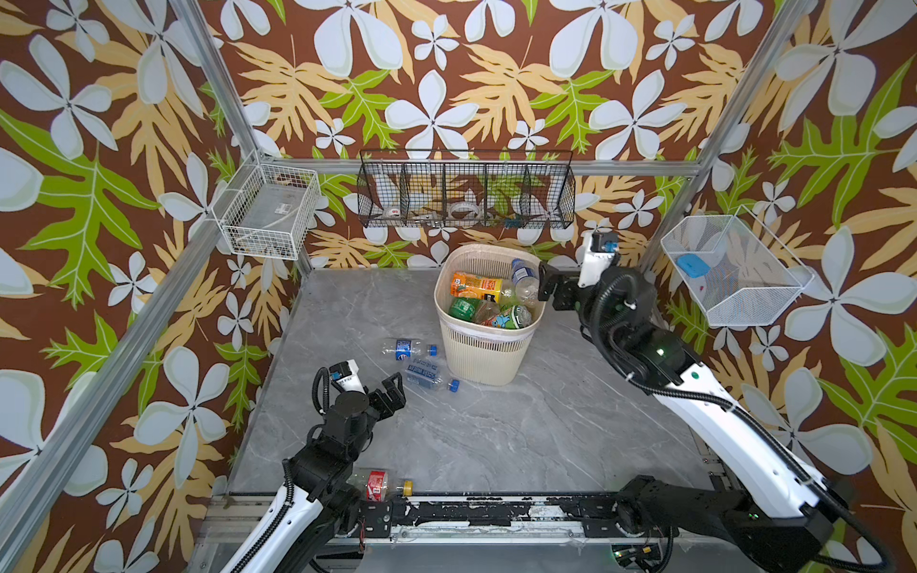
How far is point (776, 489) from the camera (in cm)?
39.0
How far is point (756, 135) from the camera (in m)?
0.785
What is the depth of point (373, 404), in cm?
69.7
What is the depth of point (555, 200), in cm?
100.6
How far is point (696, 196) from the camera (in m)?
0.993
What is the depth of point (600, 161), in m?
0.946
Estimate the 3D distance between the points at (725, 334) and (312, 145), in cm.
115.9
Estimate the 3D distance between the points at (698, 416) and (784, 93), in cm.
74.0
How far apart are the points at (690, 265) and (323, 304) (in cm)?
105.6
